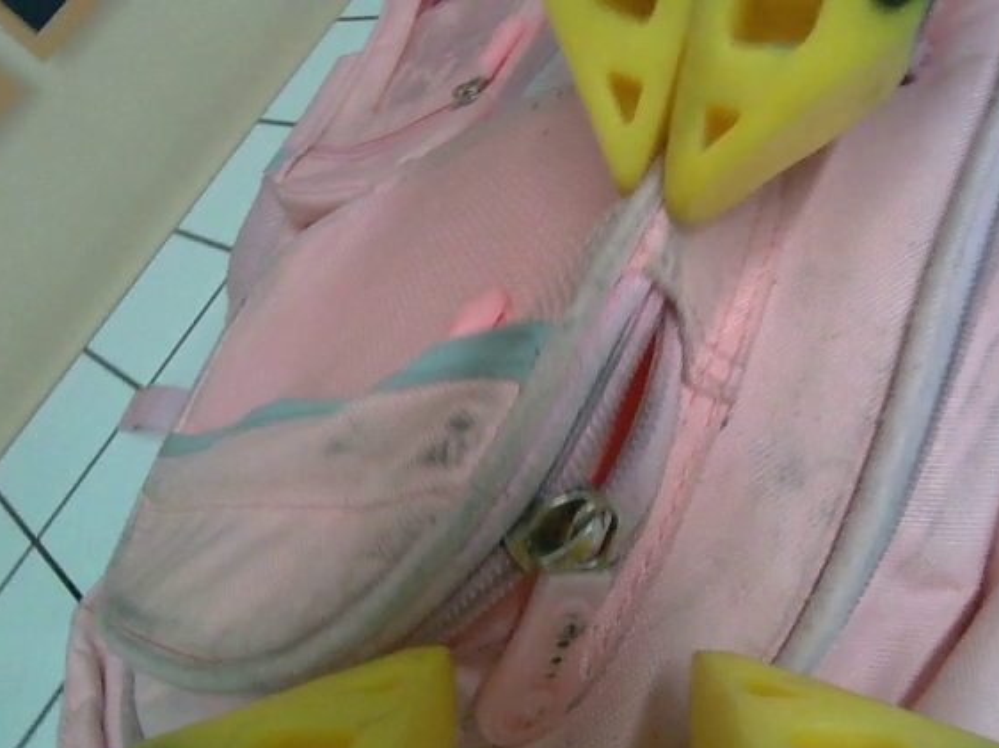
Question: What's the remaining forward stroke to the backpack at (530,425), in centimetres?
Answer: 1.0 centimetres in the pointing direction.

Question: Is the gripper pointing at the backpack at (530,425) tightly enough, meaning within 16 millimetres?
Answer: no

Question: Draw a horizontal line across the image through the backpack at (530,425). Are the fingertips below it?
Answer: Yes.

